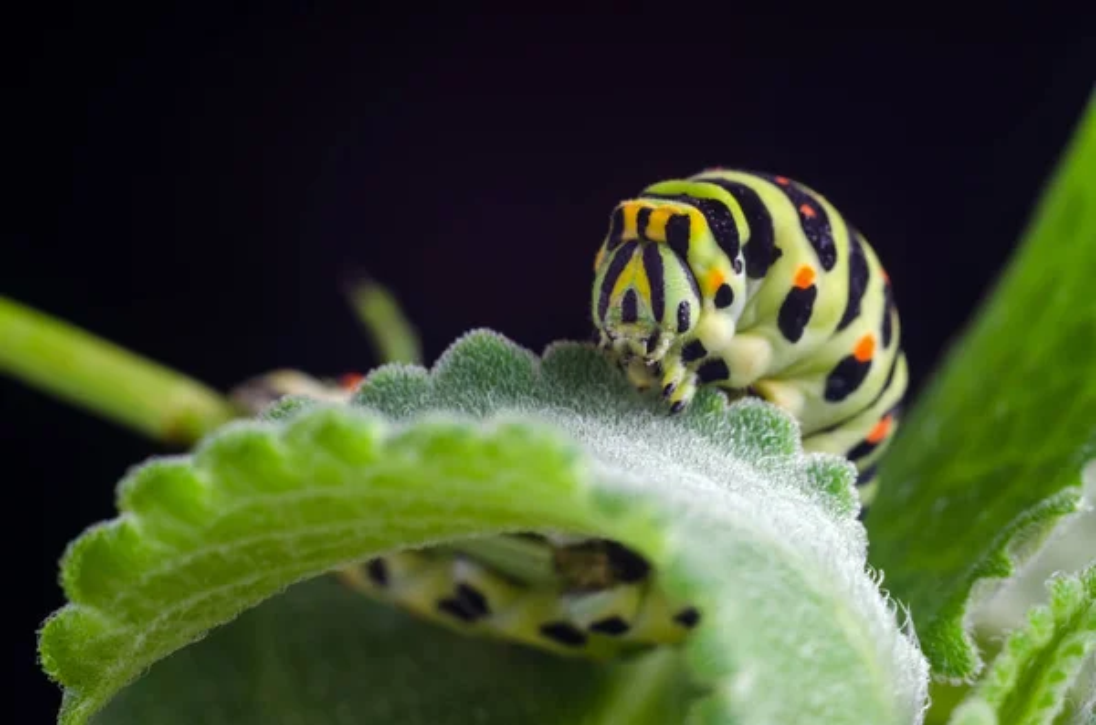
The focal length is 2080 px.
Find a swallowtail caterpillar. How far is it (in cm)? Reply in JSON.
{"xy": [674, 340], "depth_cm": 6.7}
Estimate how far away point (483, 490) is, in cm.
5.3
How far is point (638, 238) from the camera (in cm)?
6.8
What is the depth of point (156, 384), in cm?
9.8
